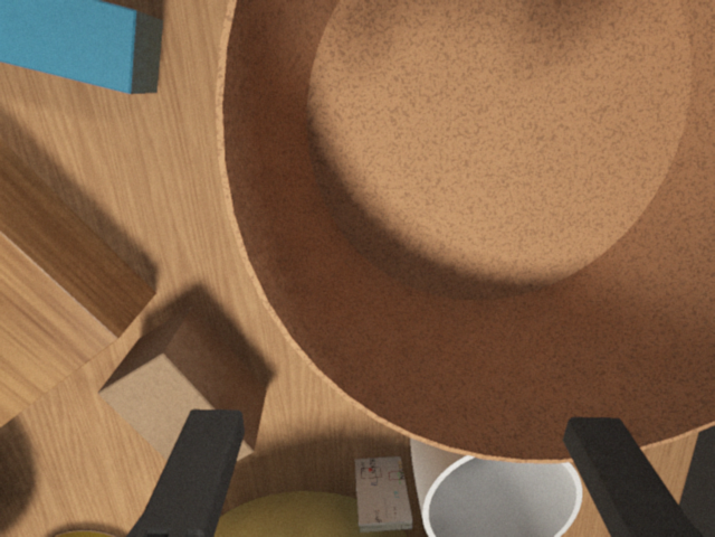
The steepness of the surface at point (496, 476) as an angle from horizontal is 85°.
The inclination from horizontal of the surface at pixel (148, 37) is 90°.
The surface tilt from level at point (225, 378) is 90°.
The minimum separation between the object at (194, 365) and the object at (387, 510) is 8.7 cm.
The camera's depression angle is 68°.
